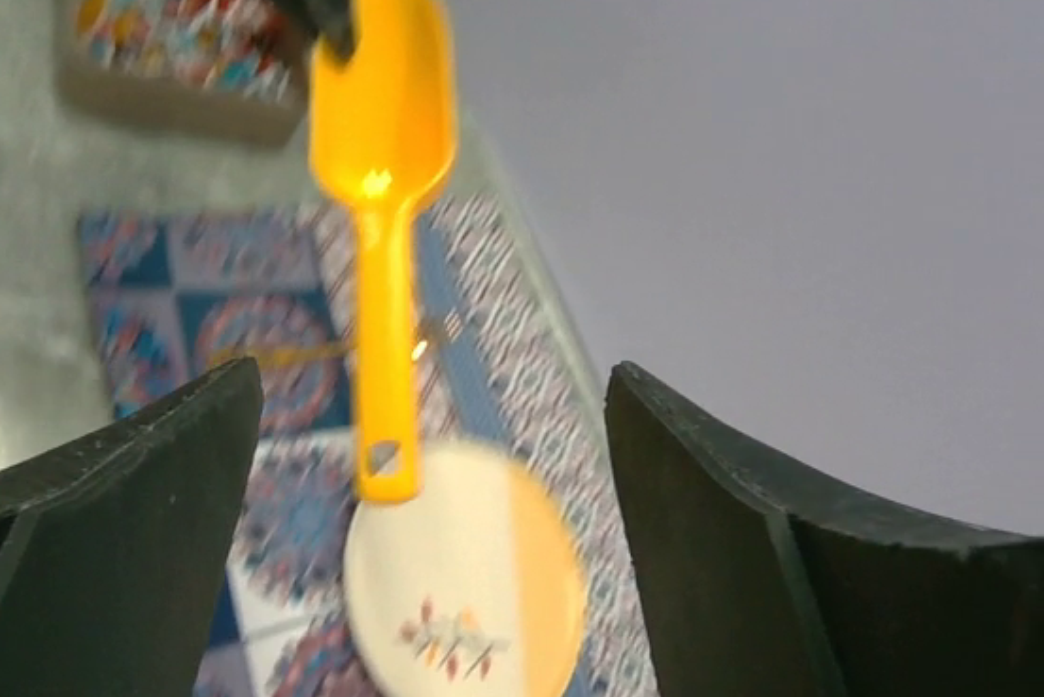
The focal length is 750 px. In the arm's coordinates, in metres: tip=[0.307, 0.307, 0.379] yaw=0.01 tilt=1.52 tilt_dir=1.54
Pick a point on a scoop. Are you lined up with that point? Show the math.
Scoop: at (384, 108)
Going straight down, the gripper lands at: (78, 649)
Offset right in the image ≈ 0.025 m
Offset up in the image ≈ 0.180 m
Image right, in the arm's axes = (cos(yaw), sin(yaw)) = (cos(0.01), sin(0.01)) = (1.000, 0.010)
Image up, in the arm's axes = (-sin(yaw), cos(yaw)) = (-0.010, 1.000)
Move = offset right · image right + offset up · image up = 0.025 · (1.000, 0.010) + 0.180 · (-0.010, 1.000) = (0.023, 0.180) m
Goal = tip + move = (0.307, 0.307) + (0.023, 0.180) = (0.330, 0.487) m
Length of the move = √(0.023² + 0.180²) = 0.181 m
Lined up (within 0.02 m)? 0.181 ≥ 0.02, so no
